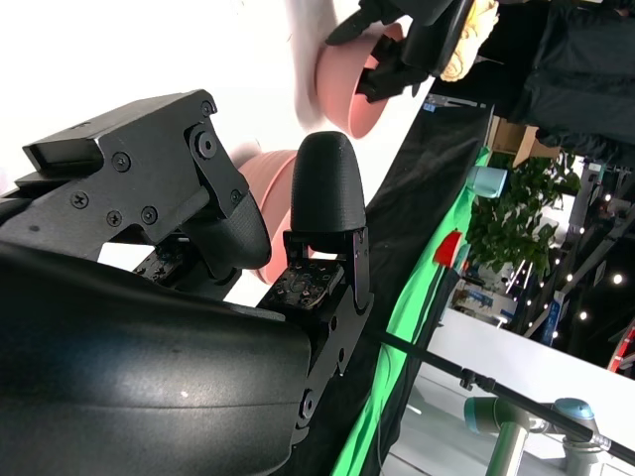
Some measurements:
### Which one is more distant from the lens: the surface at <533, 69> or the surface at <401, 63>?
surface at <533, 69>

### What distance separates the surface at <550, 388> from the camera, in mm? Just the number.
1624

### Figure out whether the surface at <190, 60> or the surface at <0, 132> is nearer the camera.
surface at <0, 132>

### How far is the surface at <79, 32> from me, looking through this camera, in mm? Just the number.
190

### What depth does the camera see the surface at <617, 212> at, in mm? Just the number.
3599

